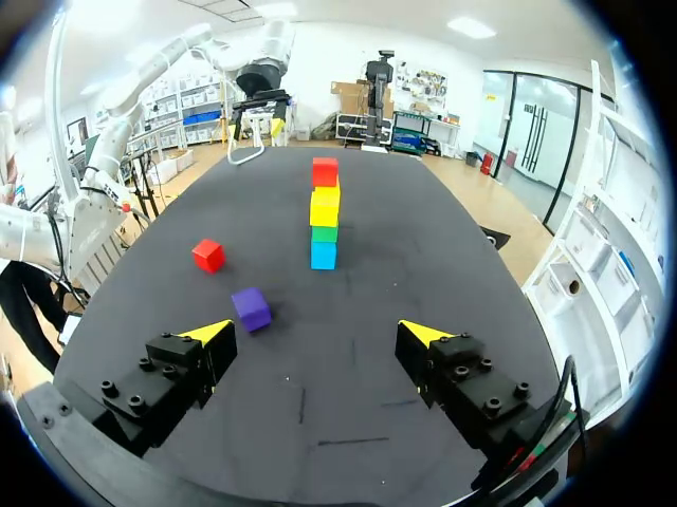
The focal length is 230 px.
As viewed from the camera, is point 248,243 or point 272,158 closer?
point 248,243

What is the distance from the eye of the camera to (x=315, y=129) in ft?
11.854

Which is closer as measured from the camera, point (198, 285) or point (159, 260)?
point (198, 285)

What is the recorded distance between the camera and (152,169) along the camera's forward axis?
2.100 metres

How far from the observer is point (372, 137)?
2307mm

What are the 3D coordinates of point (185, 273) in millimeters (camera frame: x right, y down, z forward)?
(-188, 37, 260)

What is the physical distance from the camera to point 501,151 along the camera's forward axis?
2.797m

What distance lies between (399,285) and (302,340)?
0.136 metres

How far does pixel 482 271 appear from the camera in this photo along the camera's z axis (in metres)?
0.283

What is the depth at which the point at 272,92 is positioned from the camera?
383mm

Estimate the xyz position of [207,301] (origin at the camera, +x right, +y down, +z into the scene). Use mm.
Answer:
(-135, 65, 229)

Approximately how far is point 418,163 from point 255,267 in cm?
64.6

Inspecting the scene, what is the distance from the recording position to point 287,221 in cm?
36.3

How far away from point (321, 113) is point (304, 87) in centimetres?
59.1

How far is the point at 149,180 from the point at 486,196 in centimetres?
438.2

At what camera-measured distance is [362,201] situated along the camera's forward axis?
430 mm

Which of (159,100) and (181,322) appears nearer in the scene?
(181,322)
